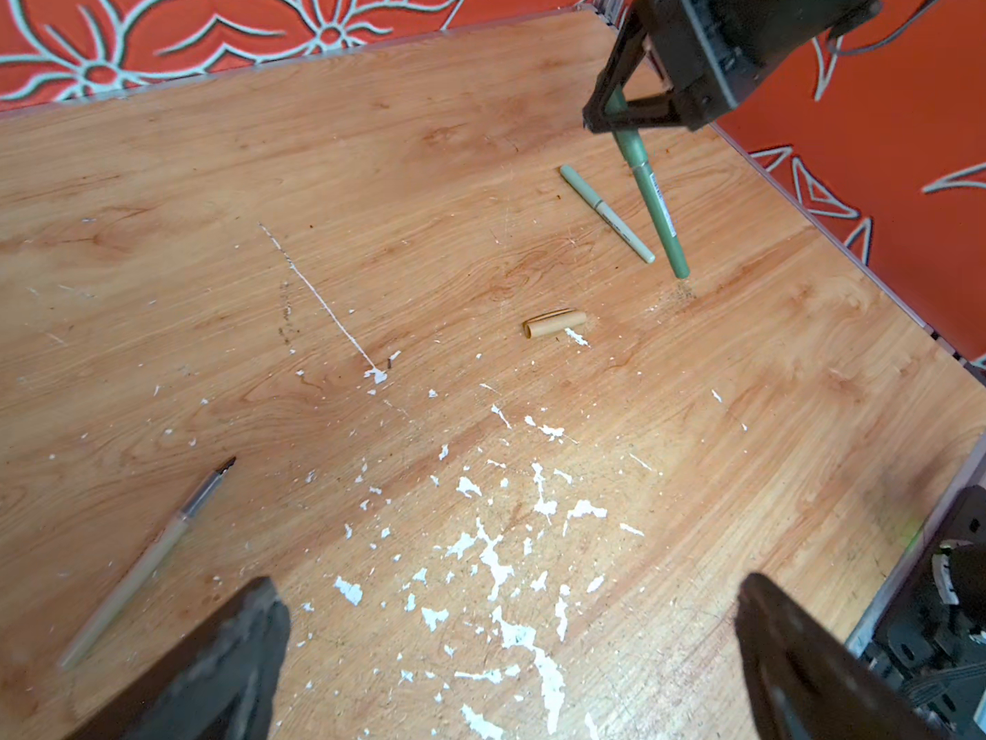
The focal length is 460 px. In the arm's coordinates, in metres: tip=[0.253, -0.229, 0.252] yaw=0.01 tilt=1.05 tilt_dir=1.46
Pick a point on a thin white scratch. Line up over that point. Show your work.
Thin white scratch: at (371, 371)
Where the gripper would land: (423, 632)
Error right in the image ~ -0.054 m
Error up in the image ~ 0.166 m
Image right, in the arm's axes = (cos(yaw), sin(yaw)) = (cos(0.01), sin(0.01)) = (1.000, 0.010)
Image up, in the arm's axes = (-sin(yaw), cos(yaw)) = (-0.010, 1.000)
Move = error right * image right + error up * image up = -0.054 * (1.000, 0.010) + 0.166 * (-0.010, 1.000) = (-0.056, 0.165) m
New position = tip + move = (0.253, -0.229) + (-0.056, 0.165) = (0.197, -0.064) m
Distance to move = sqrt((-0.056)**2 + 0.165**2) = 0.174 m
Already lined up (within 0.02 m)? 0.174 >= 0.02, so no
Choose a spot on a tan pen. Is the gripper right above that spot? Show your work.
Tan pen: at (183, 517)
Where the gripper would land: (423, 632)
Error right in the image ~ -0.152 m
Error up in the image ~ 0.057 m
Image right, in the arm's axes = (cos(yaw), sin(yaw)) = (cos(0.01), sin(0.01)) = (1.000, 0.010)
Image up, in the arm's axes = (-sin(yaw), cos(yaw)) = (-0.010, 1.000)
Move = error right * image right + error up * image up = -0.152 * (1.000, 0.010) + 0.057 * (-0.010, 1.000) = (-0.153, 0.055) m
New position = tip + move = (0.253, -0.229) + (-0.153, 0.055) = (0.100, -0.174) m
Distance to move = sqrt((-0.153)**2 + 0.055**2) = 0.163 m
Lined up (within 0.02 m)? 0.163 >= 0.02, so no
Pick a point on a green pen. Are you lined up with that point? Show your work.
Green pen: at (629, 138)
Where the gripper would land: (423, 632)
Error right in the image ~ 0.095 m
Error up in the image ~ 0.249 m
Image right, in the arm's axes = (cos(yaw), sin(yaw)) = (cos(0.01), sin(0.01)) = (1.000, 0.010)
Image up, in the arm's axes = (-sin(yaw), cos(yaw)) = (-0.010, 1.000)
Move = error right * image right + error up * image up = 0.095 * (1.000, 0.010) + 0.249 * (-0.010, 1.000) = (0.093, 0.250) m
New position = tip + move = (0.253, -0.229) + (0.093, 0.250) = (0.346, 0.021) m
Distance to move = sqrt(0.093**2 + 0.250**2) = 0.267 m
Lined up (within 0.02 m)? 0.267 >= 0.02, so no
